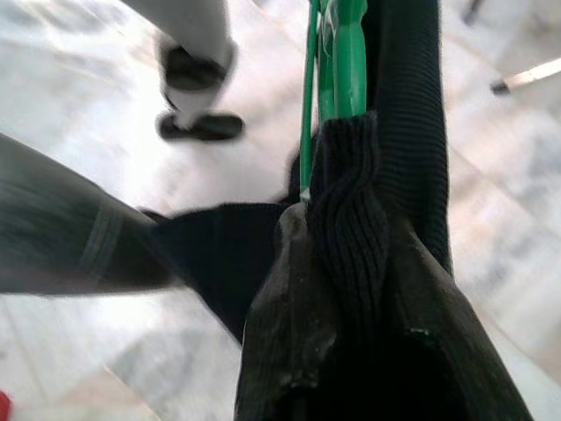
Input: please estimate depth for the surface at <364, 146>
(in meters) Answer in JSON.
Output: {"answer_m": 0.064}
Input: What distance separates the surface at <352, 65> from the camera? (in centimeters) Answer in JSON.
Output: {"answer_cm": 7.9}
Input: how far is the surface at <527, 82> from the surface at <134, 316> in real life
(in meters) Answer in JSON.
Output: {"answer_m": 1.140}
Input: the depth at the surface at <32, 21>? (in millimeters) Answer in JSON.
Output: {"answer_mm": 837}
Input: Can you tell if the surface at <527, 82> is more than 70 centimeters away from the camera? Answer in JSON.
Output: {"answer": true}
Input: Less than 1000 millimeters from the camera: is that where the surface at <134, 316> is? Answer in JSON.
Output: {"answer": true}
